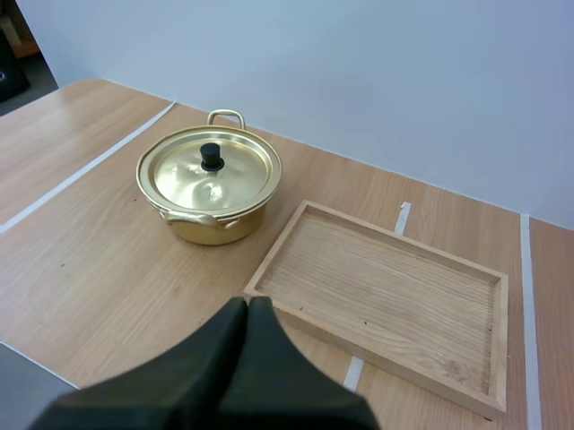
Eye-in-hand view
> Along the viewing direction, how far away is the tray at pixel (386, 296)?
Estimated at 38.9 centimetres.
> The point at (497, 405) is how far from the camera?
Approximately 30.3 centimetres.
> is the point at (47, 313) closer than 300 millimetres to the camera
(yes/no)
No
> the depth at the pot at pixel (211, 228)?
Roughly 35.7 centimetres.
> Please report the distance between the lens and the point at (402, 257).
Its depth is about 42.7 centimetres.
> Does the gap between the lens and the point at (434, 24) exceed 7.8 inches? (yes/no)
Yes
